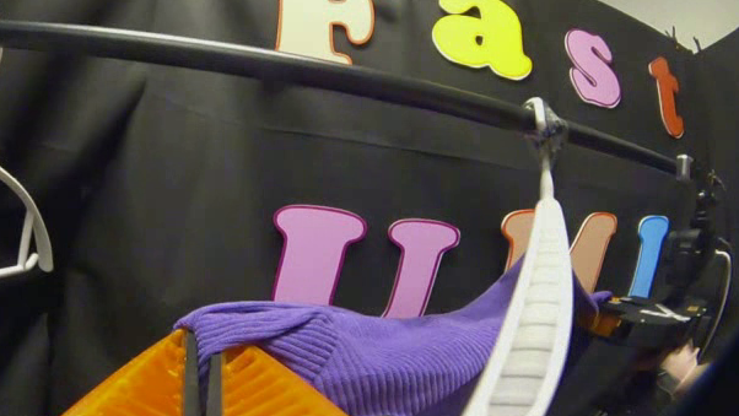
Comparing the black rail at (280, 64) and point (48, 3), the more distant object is point (48, 3).
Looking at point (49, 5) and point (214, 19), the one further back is point (214, 19).
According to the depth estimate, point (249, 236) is 58.1 centimeters from the camera.
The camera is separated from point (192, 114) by 56.1 centimeters.
